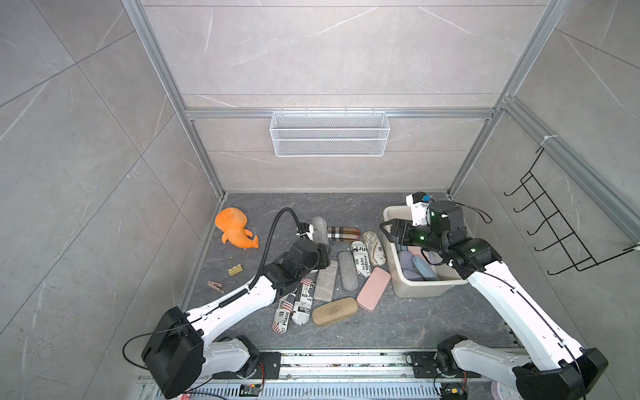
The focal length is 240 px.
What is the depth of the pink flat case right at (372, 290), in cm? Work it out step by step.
Opposite edges: (362, 310), (383, 269)
Physical span ≈ 17.4 cm
Apparent span = √((383 - 362)² + (310 - 269)²) = 46 px
Depth = focal length · physical span / apparent span = 240 · 17.4 / 46 = 90.8 cm
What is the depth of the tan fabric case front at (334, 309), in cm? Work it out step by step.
Opposite edges: (311, 316), (357, 302)
Physical span ≈ 16.4 cm
Apparent span = √((357 - 311)² + (316 - 302)²) = 48 px
Depth = focal length · physical span / apparent span = 240 · 16.4 / 48 = 82.0 cm
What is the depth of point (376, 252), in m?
0.972
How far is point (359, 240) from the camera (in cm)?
103.8
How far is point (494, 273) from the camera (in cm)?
46.8
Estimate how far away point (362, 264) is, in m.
0.936
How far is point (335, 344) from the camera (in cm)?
79.4
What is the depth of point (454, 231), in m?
0.532
